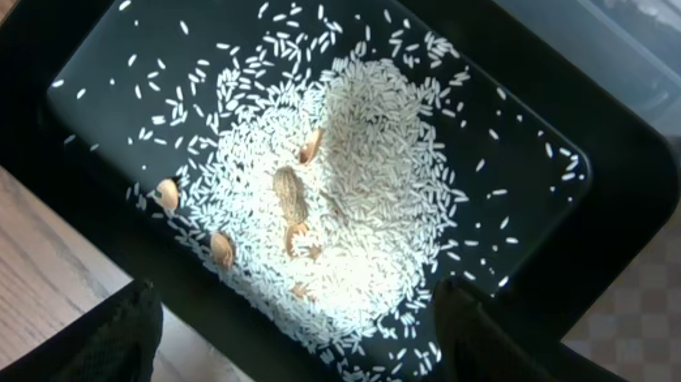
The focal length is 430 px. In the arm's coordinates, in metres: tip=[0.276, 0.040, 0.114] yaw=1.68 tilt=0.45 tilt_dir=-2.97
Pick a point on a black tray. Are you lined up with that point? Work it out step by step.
Black tray: at (616, 220)
Going straight down, the gripper lands at: (297, 219)
Error right in the picture ≈ 0.141 m
Error up in the picture ≈ 0.004 m
Picture right, in the arm's axes = (cos(yaw), sin(yaw)) = (cos(1.68), sin(1.68)) = (-0.109, 0.994)
Picture up, in the arm's axes = (-sin(yaw), cos(yaw)) = (-0.994, -0.109)
Move = error right · picture right + error up · picture up = 0.141 · (-0.109, 0.994) + 0.004 · (-0.994, -0.109) = (-0.019, 0.140) m
New position = tip + move = (0.276, 0.040) + (-0.019, 0.140) = (0.257, 0.180) m
Length of the move = √((-0.019)² + 0.140²) = 0.141 m
Lined up (within 0.02 m)? 0.141 ≥ 0.02, so no
